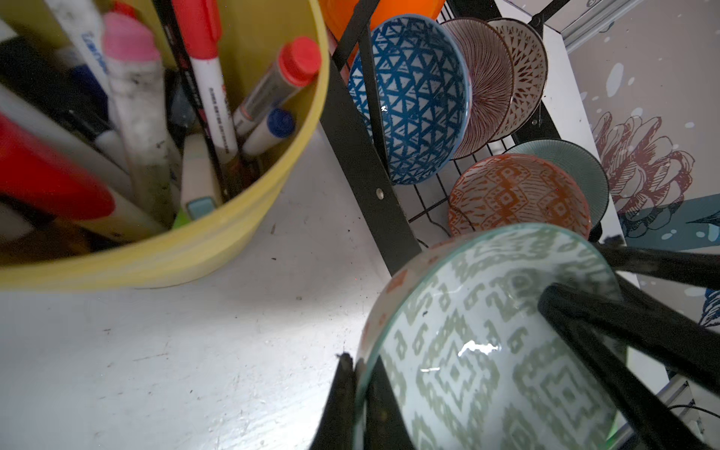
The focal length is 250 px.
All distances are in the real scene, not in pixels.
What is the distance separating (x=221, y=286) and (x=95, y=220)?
121 mm

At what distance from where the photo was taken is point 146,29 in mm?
70

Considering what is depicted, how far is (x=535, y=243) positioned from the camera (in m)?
0.096

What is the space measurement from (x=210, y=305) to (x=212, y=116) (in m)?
0.125

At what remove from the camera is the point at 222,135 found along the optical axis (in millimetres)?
117

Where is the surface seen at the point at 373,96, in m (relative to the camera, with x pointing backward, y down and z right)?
(-0.170, -0.077, 0.010)

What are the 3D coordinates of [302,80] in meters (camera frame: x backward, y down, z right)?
(-0.070, -0.036, -0.016)

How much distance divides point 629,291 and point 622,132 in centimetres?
67.5

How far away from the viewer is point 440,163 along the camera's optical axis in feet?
0.635

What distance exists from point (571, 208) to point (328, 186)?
0.213m

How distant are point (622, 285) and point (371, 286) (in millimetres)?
164

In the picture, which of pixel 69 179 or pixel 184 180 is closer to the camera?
pixel 69 179

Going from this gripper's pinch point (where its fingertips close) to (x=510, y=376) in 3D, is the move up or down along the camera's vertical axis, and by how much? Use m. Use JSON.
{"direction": "down", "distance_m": 0.026}

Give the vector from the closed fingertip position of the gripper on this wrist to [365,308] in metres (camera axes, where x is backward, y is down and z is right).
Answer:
(-0.132, 0.024, 0.006)

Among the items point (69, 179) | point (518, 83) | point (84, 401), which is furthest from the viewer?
point (518, 83)

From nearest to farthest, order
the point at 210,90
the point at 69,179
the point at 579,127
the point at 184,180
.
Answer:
the point at 69,179 → the point at 184,180 → the point at 210,90 → the point at 579,127

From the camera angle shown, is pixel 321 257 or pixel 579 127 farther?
pixel 579 127

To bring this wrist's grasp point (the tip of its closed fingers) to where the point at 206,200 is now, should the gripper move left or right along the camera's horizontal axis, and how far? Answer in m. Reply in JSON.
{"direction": "left", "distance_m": 0.043}

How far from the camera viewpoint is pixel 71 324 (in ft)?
0.476

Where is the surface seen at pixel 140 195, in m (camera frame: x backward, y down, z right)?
(-0.100, -0.009, -0.086)

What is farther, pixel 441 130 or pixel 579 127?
pixel 579 127

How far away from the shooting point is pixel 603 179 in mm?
238

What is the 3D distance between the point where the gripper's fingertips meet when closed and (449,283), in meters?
0.062

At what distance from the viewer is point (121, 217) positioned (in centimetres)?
7.9

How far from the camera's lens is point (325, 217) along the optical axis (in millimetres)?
229

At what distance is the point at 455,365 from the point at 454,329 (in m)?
0.018

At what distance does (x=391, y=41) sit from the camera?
20.4 centimetres
